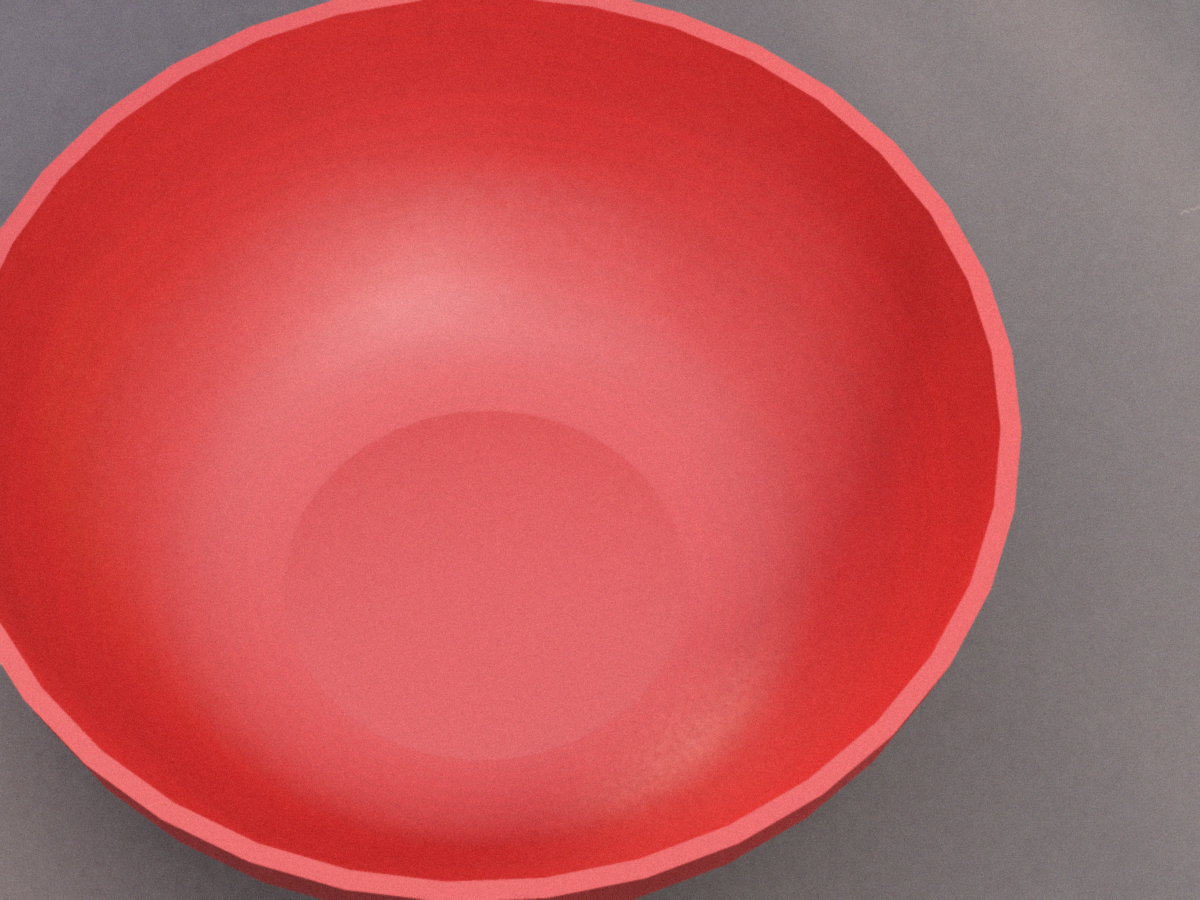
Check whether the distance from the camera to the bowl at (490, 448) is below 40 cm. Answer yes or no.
no

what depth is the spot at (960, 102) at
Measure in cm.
The spot at (960, 102) sits about 67.2 cm away.

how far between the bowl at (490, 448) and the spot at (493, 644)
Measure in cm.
Best guess: 3.6 cm.

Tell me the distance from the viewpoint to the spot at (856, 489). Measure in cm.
About 60.9 cm from the camera.

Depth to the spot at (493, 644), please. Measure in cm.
The spot at (493, 644) sits about 61.1 cm away.

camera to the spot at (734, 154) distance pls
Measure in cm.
Depth: 62.0 cm.

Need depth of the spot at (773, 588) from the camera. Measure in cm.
61.3 cm from the camera.

